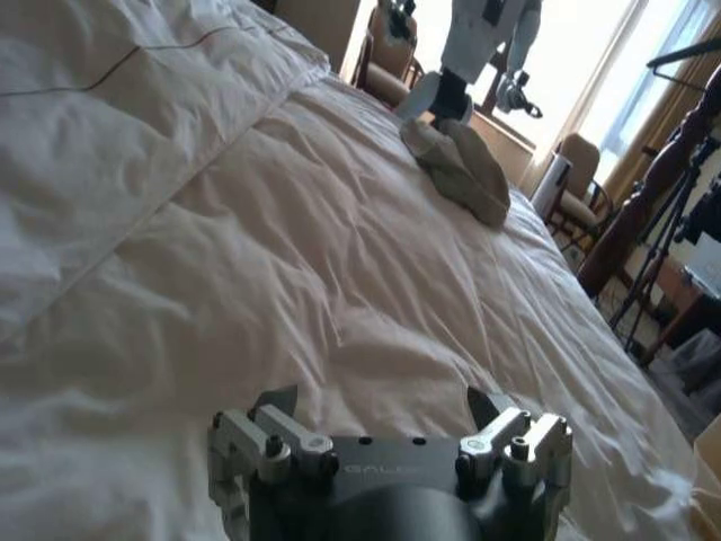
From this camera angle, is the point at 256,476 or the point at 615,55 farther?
the point at 615,55

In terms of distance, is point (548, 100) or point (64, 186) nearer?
point (64, 186)

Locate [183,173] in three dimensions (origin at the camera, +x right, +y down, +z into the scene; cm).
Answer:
(-27.8, -11.4, 55.2)

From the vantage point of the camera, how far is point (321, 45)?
3019 mm

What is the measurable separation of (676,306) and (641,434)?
3.180 metres

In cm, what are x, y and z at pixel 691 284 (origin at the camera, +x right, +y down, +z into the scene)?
(270.1, 7.6, 302.0)

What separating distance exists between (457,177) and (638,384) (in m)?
0.626

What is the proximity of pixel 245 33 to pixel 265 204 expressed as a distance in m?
0.596

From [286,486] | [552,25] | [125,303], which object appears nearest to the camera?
[286,486]

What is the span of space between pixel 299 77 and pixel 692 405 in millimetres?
3760

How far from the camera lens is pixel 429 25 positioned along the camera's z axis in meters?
3.545

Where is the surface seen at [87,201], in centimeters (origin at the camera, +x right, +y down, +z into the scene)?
(-31.9, -6.1, 41.4)

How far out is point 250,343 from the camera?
421 mm

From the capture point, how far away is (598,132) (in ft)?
14.226

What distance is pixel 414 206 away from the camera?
910mm

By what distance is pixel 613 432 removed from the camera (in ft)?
2.138

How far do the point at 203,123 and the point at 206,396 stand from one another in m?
0.397

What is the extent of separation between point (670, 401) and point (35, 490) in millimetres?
3781

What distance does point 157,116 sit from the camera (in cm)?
54.3

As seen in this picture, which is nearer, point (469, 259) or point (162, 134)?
point (162, 134)

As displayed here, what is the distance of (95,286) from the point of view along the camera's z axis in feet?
1.254

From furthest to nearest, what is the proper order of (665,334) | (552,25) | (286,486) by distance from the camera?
(552,25) → (665,334) → (286,486)

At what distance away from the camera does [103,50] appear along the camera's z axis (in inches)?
22.53
